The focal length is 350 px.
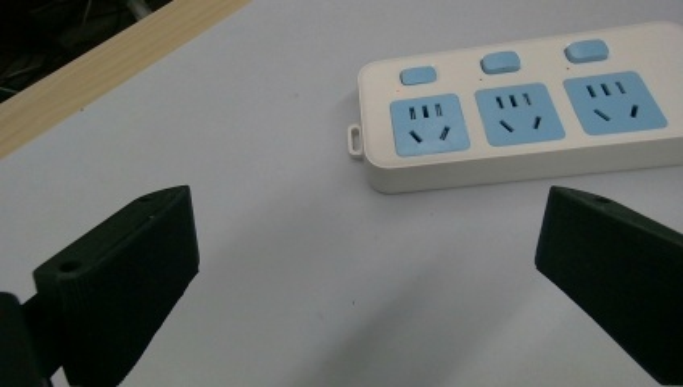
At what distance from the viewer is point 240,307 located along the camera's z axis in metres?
0.173

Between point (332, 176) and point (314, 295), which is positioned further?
point (332, 176)

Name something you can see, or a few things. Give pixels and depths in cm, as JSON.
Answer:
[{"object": "switch", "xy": [419, 74], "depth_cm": 18.5}]

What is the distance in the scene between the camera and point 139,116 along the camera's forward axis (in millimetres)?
245

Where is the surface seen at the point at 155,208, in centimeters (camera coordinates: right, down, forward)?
(-4.1, 0.4, 7.8)

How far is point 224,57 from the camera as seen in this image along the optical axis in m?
0.260

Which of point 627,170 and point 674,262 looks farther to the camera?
point 627,170

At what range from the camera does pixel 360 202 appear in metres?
0.190

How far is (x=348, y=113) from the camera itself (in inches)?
8.61

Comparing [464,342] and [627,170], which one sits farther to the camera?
[627,170]

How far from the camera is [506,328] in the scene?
152mm

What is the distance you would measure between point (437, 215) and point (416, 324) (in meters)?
0.056

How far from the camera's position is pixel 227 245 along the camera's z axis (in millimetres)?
189

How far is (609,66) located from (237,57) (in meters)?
0.229

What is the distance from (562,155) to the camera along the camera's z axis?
16.0cm

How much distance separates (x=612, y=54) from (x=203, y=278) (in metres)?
0.237

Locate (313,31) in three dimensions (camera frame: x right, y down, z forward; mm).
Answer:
(-20, -120, 258)

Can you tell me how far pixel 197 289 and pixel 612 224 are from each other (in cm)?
17.5
